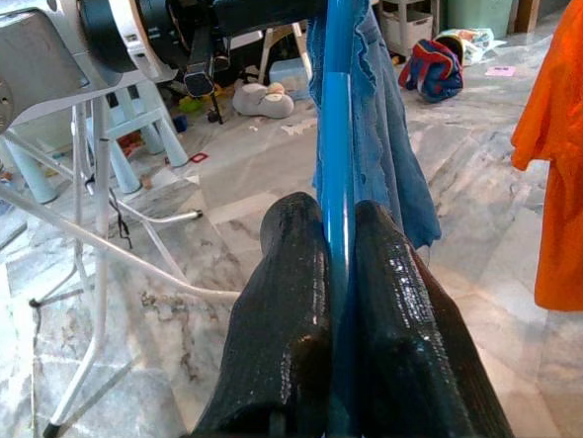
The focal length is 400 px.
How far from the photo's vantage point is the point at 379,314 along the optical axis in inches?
2.44

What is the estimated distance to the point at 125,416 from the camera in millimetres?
904

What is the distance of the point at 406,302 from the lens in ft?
0.204

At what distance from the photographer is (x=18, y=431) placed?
934 millimetres

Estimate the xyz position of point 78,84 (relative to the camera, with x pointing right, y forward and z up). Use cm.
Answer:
(-12.0, 22.3, 7.5)

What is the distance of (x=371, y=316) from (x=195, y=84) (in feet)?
0.542

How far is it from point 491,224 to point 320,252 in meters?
1.197

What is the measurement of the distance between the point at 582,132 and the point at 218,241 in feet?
3.274

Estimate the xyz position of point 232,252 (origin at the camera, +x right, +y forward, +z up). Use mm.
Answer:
(-182, 1244, -105)

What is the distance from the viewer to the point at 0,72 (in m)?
0.209

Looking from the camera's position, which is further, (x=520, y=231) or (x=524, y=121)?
(x=520, y=231)

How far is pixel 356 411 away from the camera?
0.218ft

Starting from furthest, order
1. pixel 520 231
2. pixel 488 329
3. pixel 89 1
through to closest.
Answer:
pixel 520 231, pixel 488 329, pixel 89 1

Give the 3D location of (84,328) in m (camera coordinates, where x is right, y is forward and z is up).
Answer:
(-0.578, 1.123, -0.307)

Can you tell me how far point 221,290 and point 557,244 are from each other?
2.673 ft

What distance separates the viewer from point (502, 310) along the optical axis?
922 millimetres

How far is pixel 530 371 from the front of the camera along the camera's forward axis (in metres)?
0.816

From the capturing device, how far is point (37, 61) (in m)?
0.209

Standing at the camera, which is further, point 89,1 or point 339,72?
point 89,1

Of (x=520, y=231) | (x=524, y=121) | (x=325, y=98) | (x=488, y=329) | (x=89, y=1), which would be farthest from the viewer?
(x=520, y=231)

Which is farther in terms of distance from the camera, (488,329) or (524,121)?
(488,329)

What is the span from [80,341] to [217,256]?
1.426 feet

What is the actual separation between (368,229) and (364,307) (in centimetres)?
1.9
